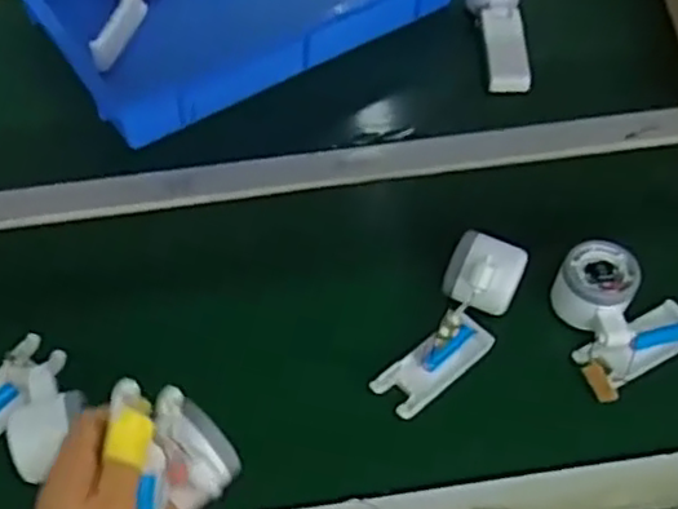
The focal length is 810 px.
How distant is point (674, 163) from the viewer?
1.094m

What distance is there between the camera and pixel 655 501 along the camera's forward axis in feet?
1.935

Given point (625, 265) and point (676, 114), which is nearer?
point (625, 265)

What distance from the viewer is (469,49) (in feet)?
2.939

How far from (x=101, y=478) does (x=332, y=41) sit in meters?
0.574

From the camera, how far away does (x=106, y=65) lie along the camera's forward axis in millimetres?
815

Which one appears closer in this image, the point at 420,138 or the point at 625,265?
the point at 625,265

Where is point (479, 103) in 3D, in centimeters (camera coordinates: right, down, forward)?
(14.9, -15.9, 88.5)

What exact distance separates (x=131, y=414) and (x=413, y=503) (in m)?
0.252

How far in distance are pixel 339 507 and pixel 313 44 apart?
0.476 metres

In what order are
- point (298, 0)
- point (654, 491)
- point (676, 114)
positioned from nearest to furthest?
1. point (654, 491)
2. point (676, 114)
3. point (298, 0)

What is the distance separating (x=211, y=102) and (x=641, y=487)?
52.4 cm

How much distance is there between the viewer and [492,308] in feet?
2.126

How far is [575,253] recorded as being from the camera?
666mm

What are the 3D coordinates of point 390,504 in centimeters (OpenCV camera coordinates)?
(3.8, 18.3, 58.3)

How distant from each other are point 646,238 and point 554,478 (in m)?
0.573

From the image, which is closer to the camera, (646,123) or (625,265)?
(625,265)

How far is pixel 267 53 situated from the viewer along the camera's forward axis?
845 mm

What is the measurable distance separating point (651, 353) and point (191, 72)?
19.98 inches

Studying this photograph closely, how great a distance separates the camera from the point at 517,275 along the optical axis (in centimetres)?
65.4

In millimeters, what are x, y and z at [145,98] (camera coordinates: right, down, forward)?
(-193, -154, 806)

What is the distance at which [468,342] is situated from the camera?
0.659 meters

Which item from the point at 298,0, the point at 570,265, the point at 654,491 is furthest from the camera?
the point at 298,0
